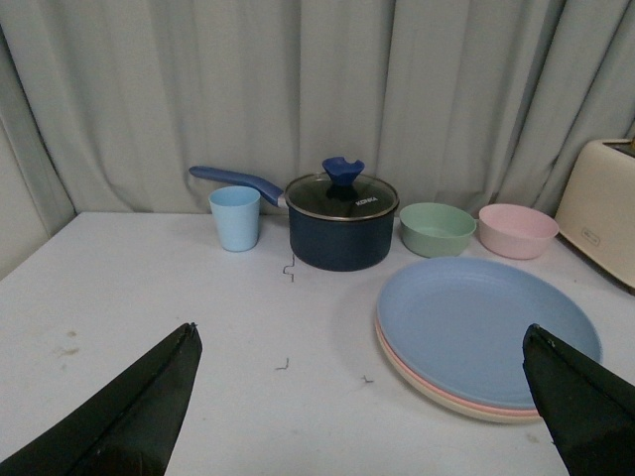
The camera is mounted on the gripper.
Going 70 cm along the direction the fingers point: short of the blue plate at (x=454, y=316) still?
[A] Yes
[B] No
B
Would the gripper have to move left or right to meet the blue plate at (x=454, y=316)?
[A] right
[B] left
A
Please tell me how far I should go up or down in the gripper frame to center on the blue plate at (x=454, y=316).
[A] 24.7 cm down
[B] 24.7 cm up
A
